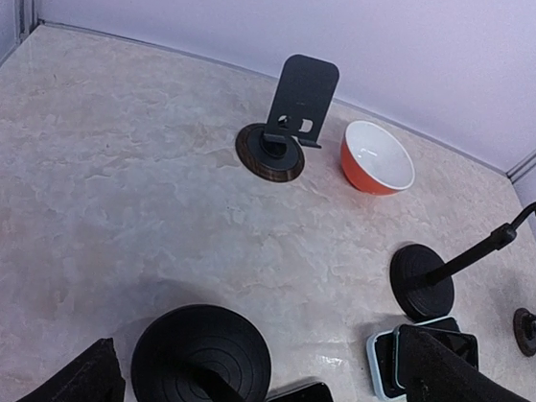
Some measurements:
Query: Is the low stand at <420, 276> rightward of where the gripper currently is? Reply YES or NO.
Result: YES
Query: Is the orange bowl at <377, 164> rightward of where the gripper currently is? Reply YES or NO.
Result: YES
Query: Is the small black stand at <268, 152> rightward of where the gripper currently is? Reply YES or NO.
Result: YES
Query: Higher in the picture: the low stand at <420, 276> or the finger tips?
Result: the low stand at <420, 276>
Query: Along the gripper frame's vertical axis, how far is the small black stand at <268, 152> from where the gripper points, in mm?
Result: down 52 millimeters
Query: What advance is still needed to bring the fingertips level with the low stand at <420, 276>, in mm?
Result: 240 millimeters
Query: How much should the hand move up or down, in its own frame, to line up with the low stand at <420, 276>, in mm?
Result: down 182 millimeters
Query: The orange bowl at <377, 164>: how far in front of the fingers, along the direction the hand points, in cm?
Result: 38.3 centimeters
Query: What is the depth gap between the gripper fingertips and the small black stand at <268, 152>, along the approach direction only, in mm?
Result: 333 millimeters
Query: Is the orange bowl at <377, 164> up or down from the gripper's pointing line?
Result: down
